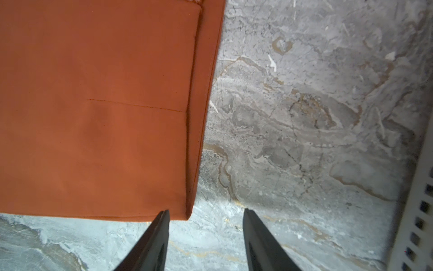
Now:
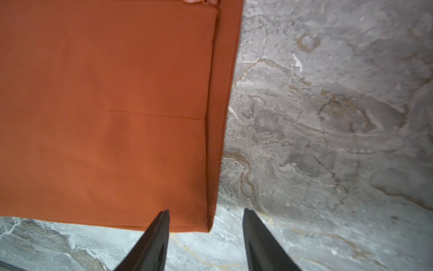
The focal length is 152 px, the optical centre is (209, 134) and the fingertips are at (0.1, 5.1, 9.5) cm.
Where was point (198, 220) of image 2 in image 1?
[177, 209]
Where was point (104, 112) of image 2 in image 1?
[83, 101]
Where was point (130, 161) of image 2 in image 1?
[110, 150]
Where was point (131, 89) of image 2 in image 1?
[112, 78]
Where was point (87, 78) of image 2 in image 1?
[66, 64]
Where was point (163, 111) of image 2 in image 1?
[145, 102]
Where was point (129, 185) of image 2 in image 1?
[108, 175]
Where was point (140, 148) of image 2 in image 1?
[120, 138]
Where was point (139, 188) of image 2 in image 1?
[118, 179]
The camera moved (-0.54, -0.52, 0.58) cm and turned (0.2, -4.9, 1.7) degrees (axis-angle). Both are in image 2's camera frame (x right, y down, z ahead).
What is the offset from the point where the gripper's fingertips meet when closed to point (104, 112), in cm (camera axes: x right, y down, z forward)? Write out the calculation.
In image 1: (83, 101)
Lens distortion: small
With the camera's turn undone = (83, 101) rotated by (-0.2, 4.9, -1.7) degrees = (103, 107)
Parallax in y = 107 - 112 = -5 px, too small to triangulate
Depth by eye ≈ 12.4 cm
Right of the camera ≈ -8.6 cm
Down from the camera ≈ -1.6 cm
Offset = (right, down, depth) - fingertips = (-8.6, -1.6, 12.4) - (0.1, 5.1, 9.5) = (-8.7, -6.7, 2.9) cm
If I closed now, would that point be between the fingertips? no
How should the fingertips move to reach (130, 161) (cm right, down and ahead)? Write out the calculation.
In image 1: (110, 150)
Lens distortion: small
With the camera's turn undone = (110, 150) rotated by (-0.2, 4.9, -1.7) degrees = (128, 152)
Parallax in y = 152 - 161 = -9 px, too small to triangulate
Depth by eye ≈ 12.6 cm
Right of the camera = (x - centre x) · depth / focal length = (130 - 209) · 12.6 / 152 = -6.5 cm
Down from the camera = (y - centre y) · depth / focal length = (161 - 134) · 12.6 / 152 = 2.2 cm
Offset = (right, down, depth) - fingertips = (-6.5, 2.2, 12.6) - (0.1, 5.1, 9.5) = (-6.6, -2.9, 3.1) cm
If I closed now, would that point be between the fingertips? no
